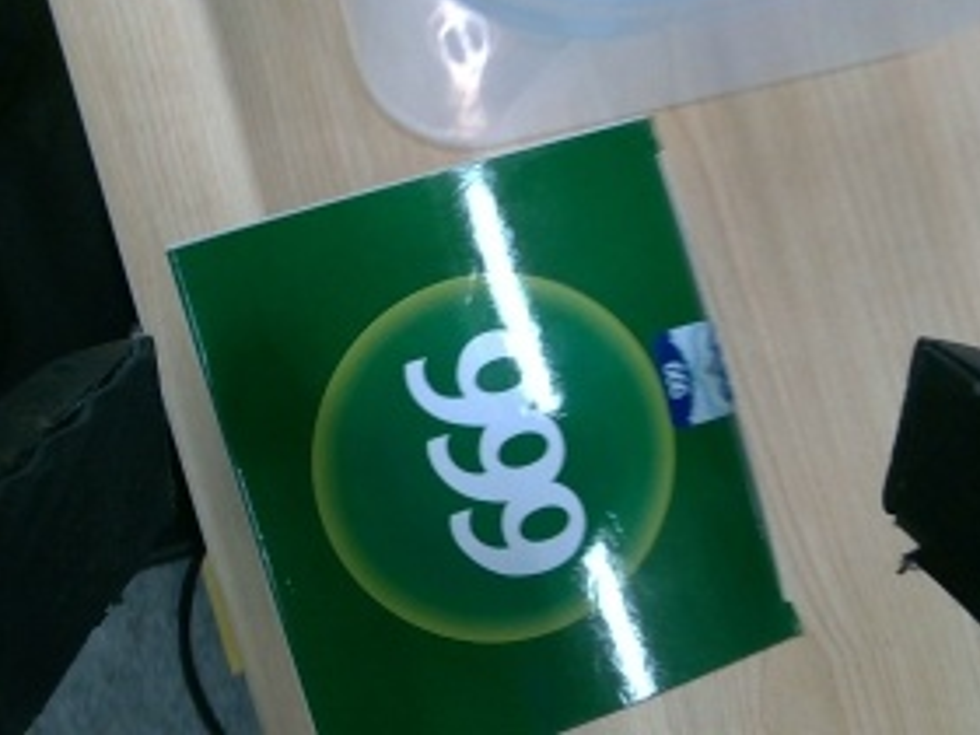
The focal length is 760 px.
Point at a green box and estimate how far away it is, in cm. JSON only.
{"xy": [456, 337], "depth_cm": 11.4}
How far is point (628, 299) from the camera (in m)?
0.117
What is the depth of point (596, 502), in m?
0.115
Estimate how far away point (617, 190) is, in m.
0.118
